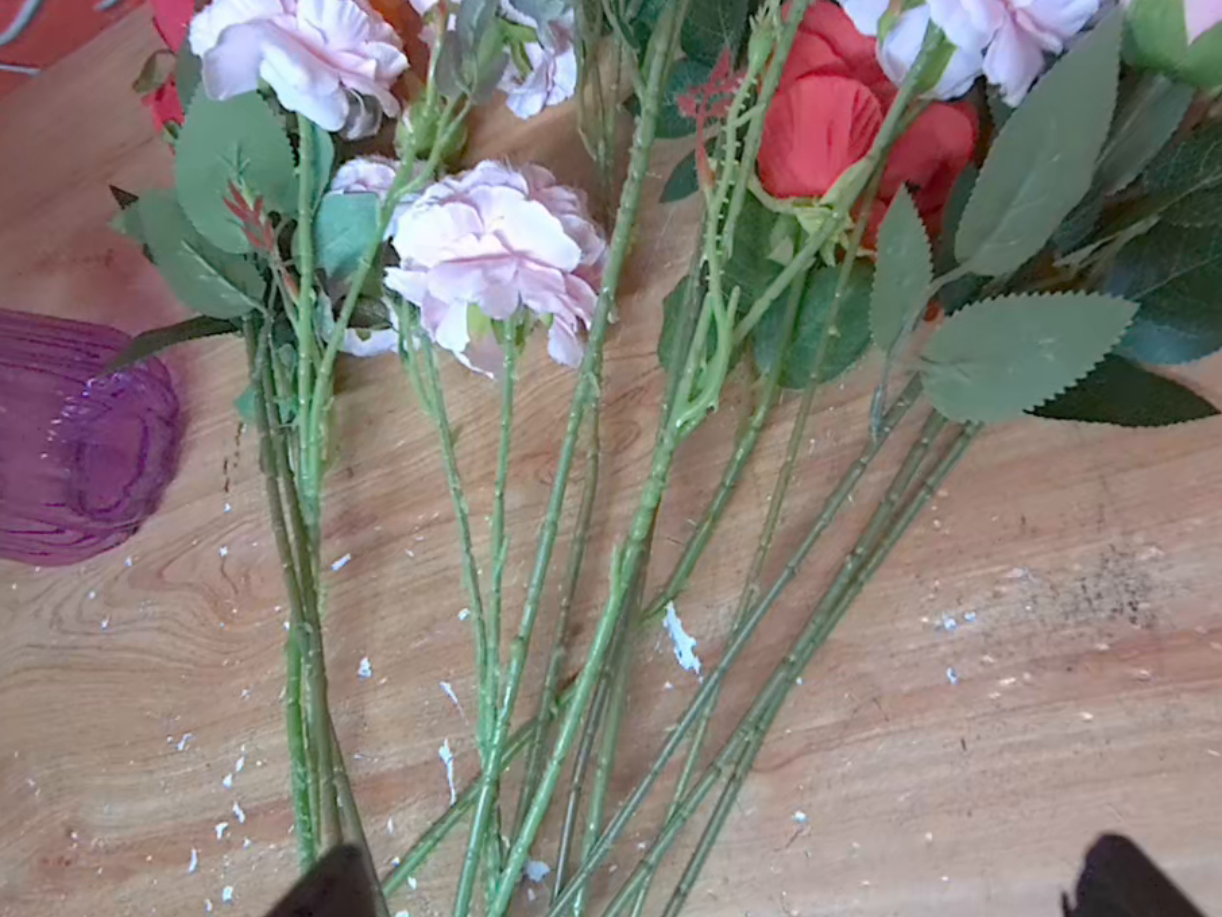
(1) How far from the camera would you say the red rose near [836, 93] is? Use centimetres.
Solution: Around 27.5 centimetres.
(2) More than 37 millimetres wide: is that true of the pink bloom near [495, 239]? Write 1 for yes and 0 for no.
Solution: 1
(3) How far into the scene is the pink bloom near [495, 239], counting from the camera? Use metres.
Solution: 0.297 metres or so.
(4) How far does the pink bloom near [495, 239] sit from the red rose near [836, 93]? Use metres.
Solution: Looks like 0.118 metres.
